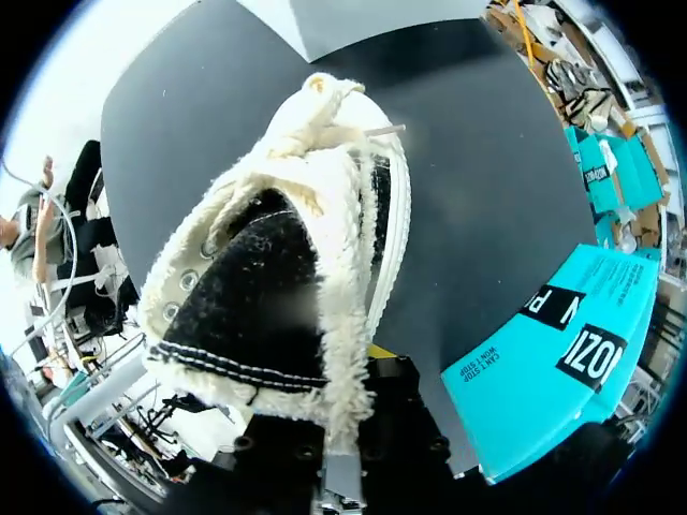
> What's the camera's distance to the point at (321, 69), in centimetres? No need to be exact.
Estimated at 18 centimetres.
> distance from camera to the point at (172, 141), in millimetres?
About 198 millimetres from the camera.
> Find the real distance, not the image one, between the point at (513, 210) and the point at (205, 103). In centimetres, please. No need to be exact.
Approximately 38 centimetres.
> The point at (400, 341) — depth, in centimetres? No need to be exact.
Estimated at 22 centimetres.
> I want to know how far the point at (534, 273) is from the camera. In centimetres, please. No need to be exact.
It's roughly 21 centimetres from the lens.
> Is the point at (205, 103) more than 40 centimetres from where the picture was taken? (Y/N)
N
